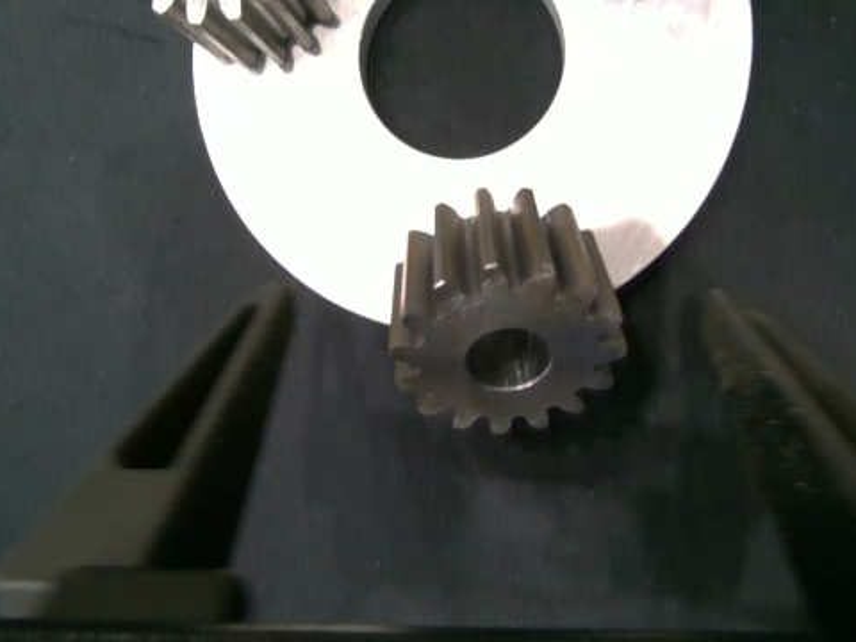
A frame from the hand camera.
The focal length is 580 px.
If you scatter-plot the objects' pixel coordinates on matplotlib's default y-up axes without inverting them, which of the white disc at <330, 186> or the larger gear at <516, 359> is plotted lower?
The white disc

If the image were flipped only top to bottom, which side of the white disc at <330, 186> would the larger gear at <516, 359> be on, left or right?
Right

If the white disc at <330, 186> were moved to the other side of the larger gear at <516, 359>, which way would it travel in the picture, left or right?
Right

